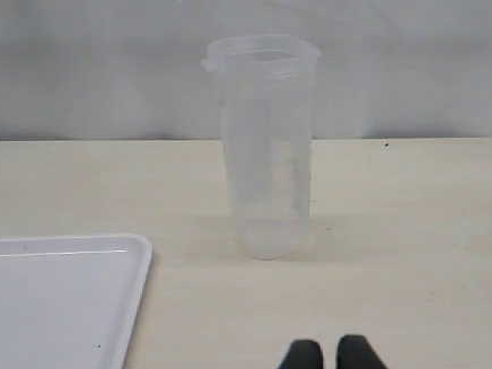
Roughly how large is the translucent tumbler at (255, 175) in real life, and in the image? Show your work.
True size ~ 18.6 cm
Opposite edges: (252, 255), (262, 35)
Size in pixels = sqrt((262 - 252)**2 + (255 - 35)**2) = 220 px
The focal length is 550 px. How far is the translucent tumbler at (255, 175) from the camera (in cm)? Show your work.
Distance = focal length * true size / size in pixels = 550 * 18.6 / 220 = 46.5 cm
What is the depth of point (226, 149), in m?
0.45
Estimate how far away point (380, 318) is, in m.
0.43
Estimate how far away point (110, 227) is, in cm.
54.5
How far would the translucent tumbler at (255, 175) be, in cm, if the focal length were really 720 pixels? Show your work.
Distance = focal length * true size / size in pixels = 720 * 18.6 / 220 = 60.9 cm
